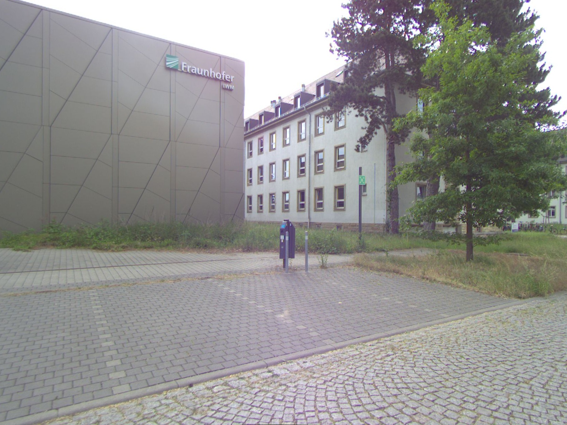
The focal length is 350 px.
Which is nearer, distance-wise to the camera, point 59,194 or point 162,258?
point 162,258

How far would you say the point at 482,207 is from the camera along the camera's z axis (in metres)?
9.80

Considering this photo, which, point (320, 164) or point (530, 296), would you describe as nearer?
point (530, 296)

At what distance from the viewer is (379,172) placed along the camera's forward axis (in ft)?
88.4

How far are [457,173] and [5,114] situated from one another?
1742 cm

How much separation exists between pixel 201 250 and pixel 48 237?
634cm

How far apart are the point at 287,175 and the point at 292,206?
3.41m

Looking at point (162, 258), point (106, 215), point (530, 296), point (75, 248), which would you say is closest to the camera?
point (530, 296)

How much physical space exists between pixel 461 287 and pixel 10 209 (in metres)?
16.9

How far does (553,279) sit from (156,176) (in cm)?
1618

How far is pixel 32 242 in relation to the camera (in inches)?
517

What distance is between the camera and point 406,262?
10.1m

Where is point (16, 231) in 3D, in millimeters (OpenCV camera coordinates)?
(-11066, 754, 14303)

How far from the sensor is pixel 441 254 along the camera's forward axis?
478 inches

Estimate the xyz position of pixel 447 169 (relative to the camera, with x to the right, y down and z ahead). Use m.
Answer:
(4.88, -1.23, 10.48)

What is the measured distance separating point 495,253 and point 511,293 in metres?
5.37

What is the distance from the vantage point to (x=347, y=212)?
29852mm

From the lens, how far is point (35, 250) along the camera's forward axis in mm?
11680

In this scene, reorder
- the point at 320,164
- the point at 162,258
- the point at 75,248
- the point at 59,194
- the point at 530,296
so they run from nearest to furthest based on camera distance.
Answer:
1. the point at 530,296
2. the point at 162,258
3. the point at 75,248
4. the point at 59,194
5. the point at 320,164

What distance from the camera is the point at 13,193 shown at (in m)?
14.5

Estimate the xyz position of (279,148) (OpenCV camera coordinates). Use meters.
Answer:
(-0.42, -6.93, 39.26)

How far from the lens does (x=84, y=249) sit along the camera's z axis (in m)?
12.1

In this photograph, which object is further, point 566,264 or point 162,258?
point 162,258
